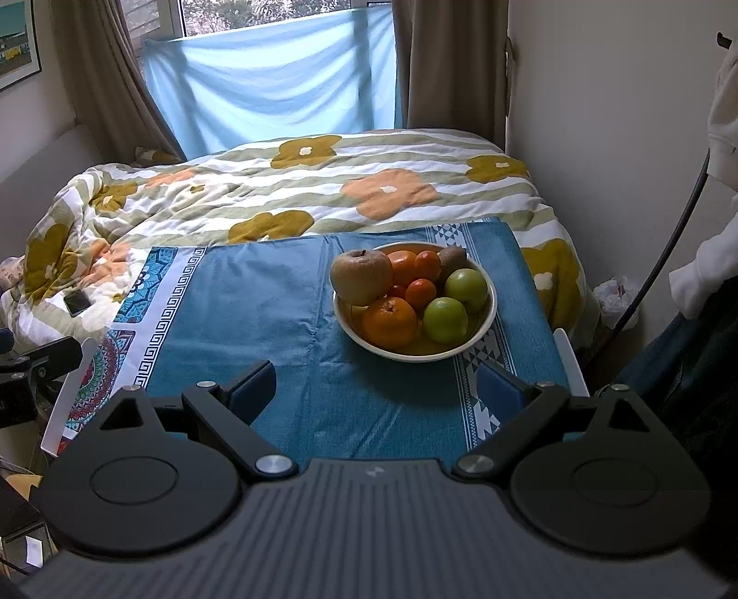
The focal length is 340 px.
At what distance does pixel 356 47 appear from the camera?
4.473 feet

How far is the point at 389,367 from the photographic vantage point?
381mm

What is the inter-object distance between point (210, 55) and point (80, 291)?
1.269 meters

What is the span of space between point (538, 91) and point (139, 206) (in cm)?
160.7

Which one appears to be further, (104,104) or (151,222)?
(104,104)

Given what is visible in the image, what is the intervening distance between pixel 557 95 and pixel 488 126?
53.2 cm

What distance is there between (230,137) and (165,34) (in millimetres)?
730

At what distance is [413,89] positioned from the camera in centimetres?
137.7

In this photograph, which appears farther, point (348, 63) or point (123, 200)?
point (348, 63)

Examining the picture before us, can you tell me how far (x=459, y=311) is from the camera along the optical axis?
1.227ft

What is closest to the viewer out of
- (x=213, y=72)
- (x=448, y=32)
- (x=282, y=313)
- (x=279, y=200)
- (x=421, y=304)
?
(x=421, y=304)

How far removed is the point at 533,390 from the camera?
91mm

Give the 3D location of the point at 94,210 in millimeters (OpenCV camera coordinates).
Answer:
(-1089, -292, 994)

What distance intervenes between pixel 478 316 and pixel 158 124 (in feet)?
6.072

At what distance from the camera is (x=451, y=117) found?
1469 millimetres

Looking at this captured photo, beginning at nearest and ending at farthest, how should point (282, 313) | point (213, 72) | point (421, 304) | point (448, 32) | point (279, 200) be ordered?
point (421, 304), point (282, 313), point (279, 200), point (448, 32), point (213, 72)

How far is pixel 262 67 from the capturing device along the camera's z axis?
54.28 inches

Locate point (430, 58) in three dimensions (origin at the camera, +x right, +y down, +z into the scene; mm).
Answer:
(251, -995, 1257)

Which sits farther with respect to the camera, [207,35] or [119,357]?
[207,35]

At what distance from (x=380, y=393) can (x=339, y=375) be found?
51 millimetres

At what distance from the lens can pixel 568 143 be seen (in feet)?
3.202

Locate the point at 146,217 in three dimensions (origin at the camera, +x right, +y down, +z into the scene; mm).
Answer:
(-847, -253, 1065)

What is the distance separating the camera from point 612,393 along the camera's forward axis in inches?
2.99
